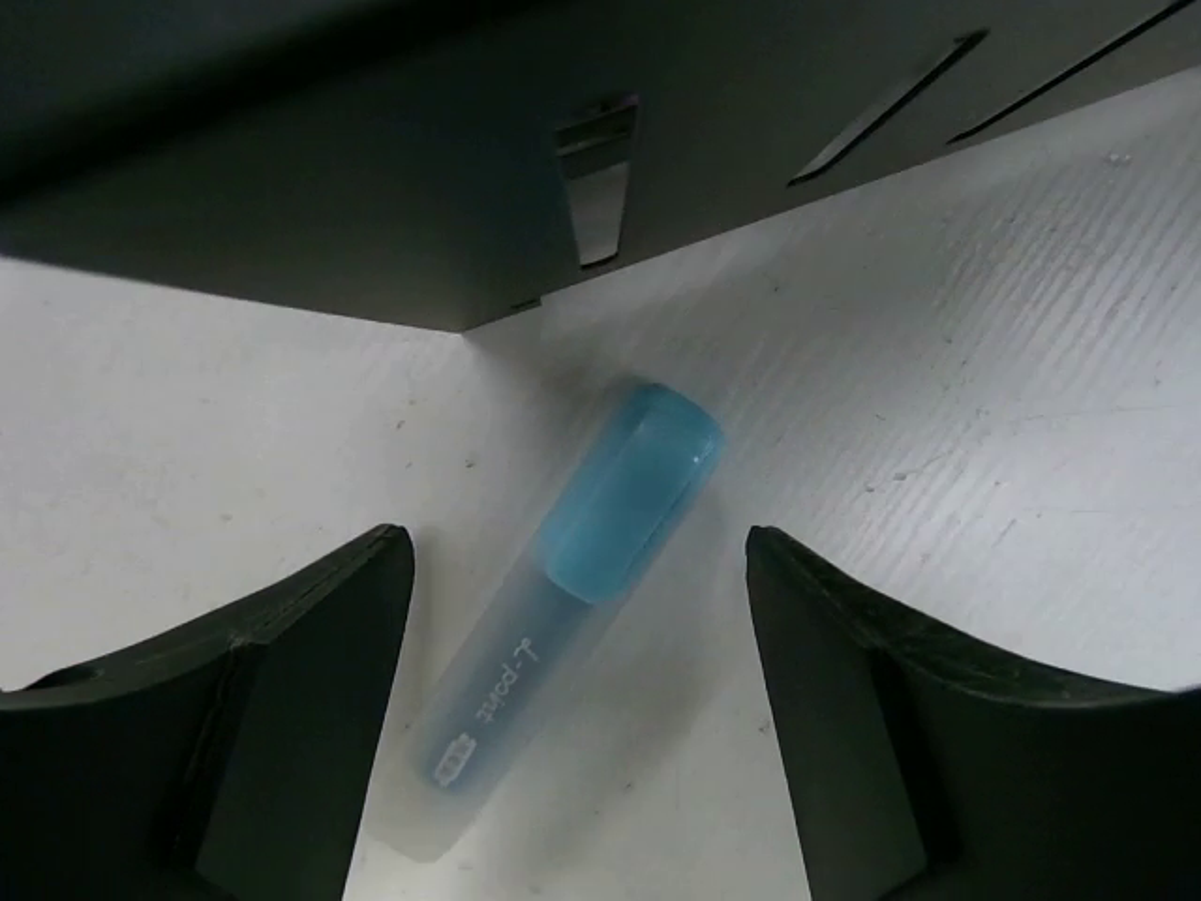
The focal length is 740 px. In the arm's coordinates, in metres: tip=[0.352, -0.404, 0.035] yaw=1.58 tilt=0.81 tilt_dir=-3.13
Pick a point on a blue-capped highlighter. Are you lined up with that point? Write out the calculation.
Blue-capped highlighter: pixel (657, 451)
Where the gripper would land if lowered straight down: (576, 541)
Offset right in the image ≈ 0.017 m
Offset up in the image ≈ 0.019 m
Image right, in the arm's axes = (cos(yaw), sin(yaw)) = (cos(1.58), sin(1.58)) = (-0.009, 1.000)
Image up, in the arm's axes = (-sin(yaw), cos(yaw)) = (-1.000, -0.009)
Move = offset right × image right + offset up × image up = 0.017 × (-0.009, 1.000) + 0.019 × (-1.000, -0.009) = (-0.019, 0.017) m
New position = tip + move = (0.352, -0.404) + (-0.019, 0.017) = (0.333, -0.387) m
Length of the move = √((-0.019)² + 0.017²) = 0.025 m
Lined up (within 0.02 m)? 0.025 ≥ 0.02, so no
